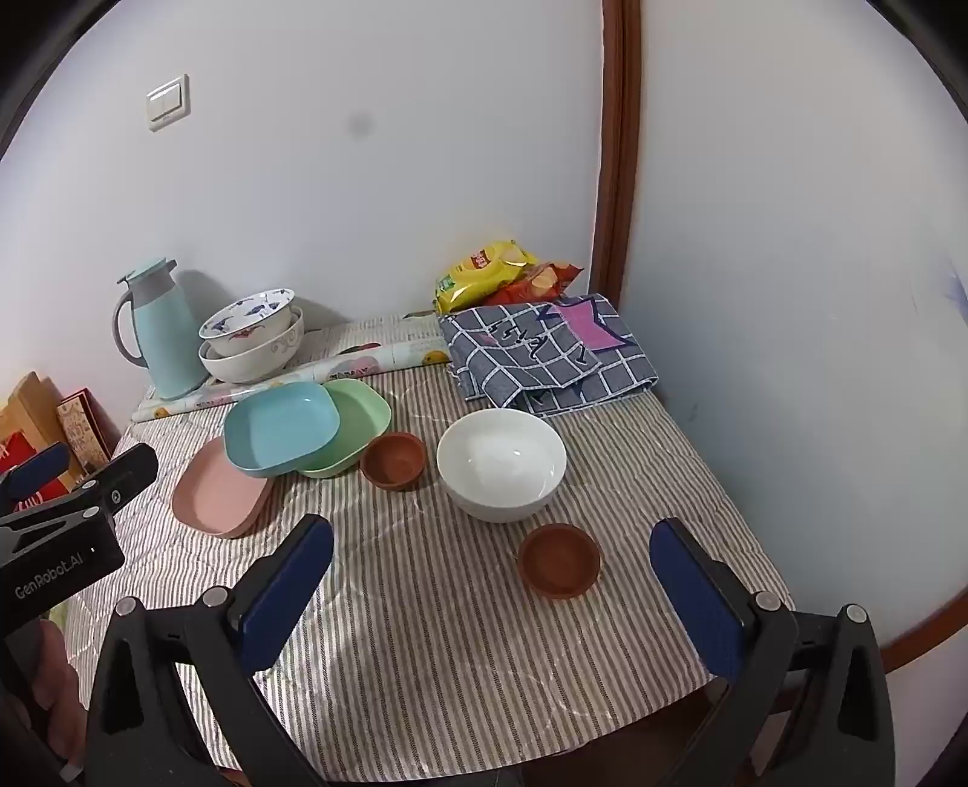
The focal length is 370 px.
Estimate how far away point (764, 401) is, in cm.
42.1
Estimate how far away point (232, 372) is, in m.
0.461
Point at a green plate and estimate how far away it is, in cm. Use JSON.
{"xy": [364, 411], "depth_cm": 47.2}
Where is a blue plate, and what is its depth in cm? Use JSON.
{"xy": [277, 430], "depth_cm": 40.0}
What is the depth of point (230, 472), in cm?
38.2
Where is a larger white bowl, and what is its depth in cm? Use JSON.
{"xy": [502, 463], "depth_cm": 39.3}
